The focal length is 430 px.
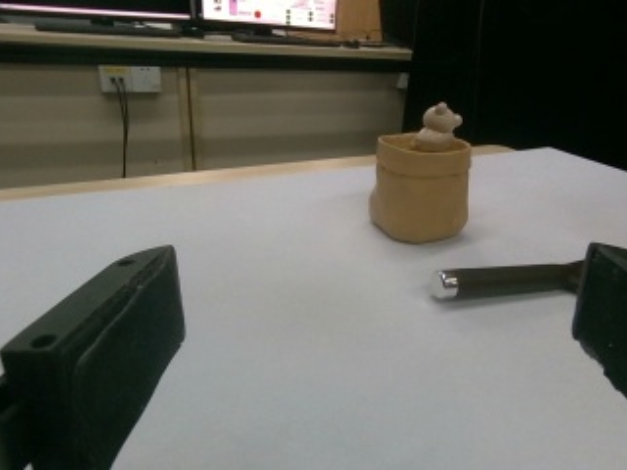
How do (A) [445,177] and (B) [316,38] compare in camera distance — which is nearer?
(A) [445,177]

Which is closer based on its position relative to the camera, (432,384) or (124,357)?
(124,357)

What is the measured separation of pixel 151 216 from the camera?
366 mm

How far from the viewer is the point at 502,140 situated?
128.2 cm

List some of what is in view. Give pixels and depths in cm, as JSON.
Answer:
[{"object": "pot", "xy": [422, 187], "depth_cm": 32.3}]

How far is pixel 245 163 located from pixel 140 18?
2.152 ft

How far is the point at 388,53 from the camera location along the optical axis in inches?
63.37

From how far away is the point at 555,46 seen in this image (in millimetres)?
1063

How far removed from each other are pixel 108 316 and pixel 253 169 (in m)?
0.504

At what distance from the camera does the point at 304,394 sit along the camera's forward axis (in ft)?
0.667

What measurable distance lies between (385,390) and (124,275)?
0.162 m

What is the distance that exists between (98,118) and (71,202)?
1108 millimetres

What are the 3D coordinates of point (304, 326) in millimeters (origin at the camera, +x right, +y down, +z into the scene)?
(-5, 53, 249)

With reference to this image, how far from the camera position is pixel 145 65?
1.321 meters

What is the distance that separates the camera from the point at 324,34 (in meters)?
1.881

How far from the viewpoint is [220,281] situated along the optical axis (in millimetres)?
286

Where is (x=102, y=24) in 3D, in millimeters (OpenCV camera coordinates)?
(-754, -757, 1558)

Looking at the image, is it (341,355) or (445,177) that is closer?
(341,355)
